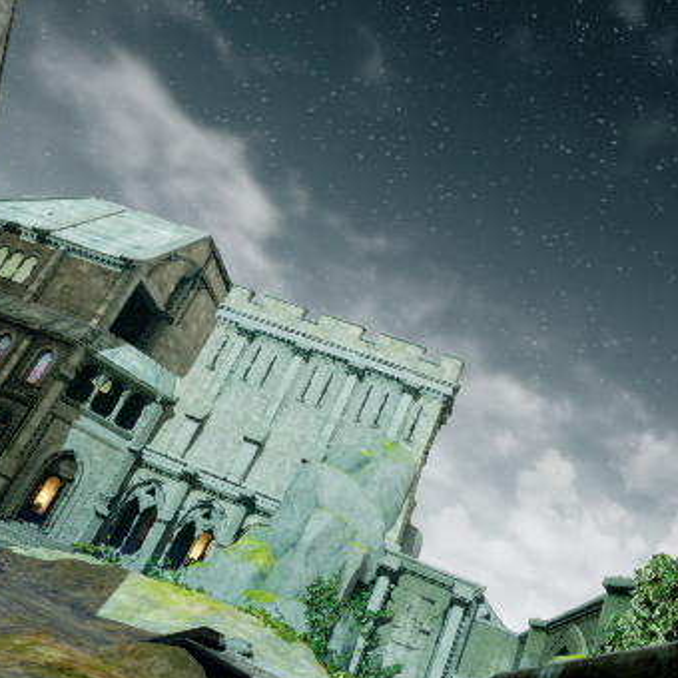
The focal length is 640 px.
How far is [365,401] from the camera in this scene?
121 ft

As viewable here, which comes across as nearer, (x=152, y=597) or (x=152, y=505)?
(x=152, y=597)

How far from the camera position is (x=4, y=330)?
107 ft

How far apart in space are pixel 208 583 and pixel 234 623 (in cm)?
605

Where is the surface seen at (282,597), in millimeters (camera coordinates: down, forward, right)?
(10915, 25865, -2427)

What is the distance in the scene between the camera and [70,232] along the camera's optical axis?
37681mm

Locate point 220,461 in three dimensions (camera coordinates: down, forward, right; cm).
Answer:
(629, 3186, -601)

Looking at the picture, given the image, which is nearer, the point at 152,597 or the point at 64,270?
the point at 152,597

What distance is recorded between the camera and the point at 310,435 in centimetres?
3245

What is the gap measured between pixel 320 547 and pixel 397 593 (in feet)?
14.6

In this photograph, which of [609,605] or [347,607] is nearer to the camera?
[609,605]

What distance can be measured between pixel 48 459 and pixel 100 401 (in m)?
18.4

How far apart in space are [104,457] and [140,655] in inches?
817

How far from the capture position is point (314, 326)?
117 feet

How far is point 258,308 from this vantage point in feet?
120

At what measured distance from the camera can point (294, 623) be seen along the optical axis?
82.4 feet

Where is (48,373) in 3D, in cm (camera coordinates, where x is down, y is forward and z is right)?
(183, 3119, -1397)

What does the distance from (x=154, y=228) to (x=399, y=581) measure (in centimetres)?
2604

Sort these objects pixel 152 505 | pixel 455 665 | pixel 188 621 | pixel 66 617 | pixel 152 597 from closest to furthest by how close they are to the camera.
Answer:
pixel 66 617
pixel 188 621
pixel 152 597
pixel 455 665
pixel 152 505

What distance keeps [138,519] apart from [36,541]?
6396mm

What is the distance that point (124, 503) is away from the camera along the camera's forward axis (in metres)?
31.4

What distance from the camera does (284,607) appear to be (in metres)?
25.4

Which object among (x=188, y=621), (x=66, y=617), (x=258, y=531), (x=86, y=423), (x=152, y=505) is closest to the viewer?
(x=66, y=617)
